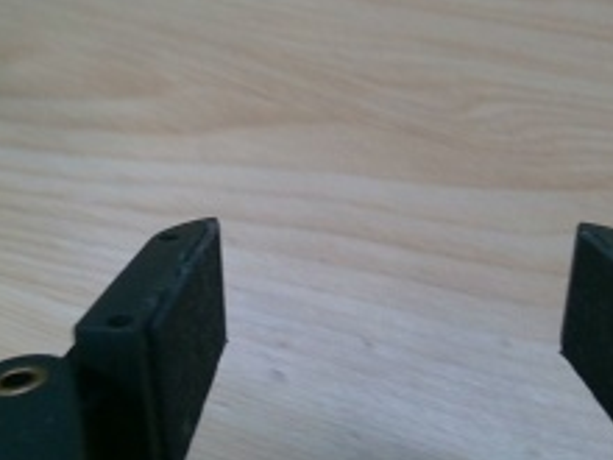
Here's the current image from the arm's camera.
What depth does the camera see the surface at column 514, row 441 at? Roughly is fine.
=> 7 inches.
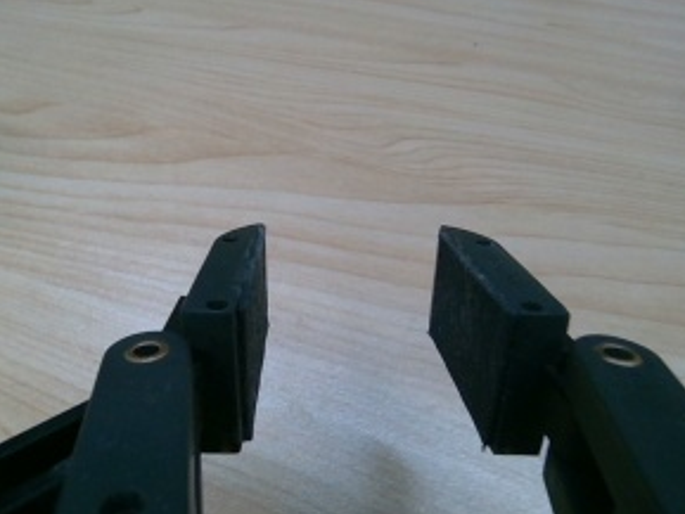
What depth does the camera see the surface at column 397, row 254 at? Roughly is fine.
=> 7 inches.
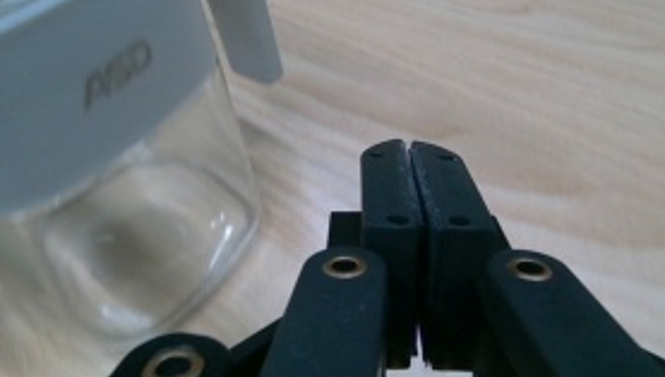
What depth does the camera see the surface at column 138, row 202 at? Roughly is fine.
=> 8 inches.
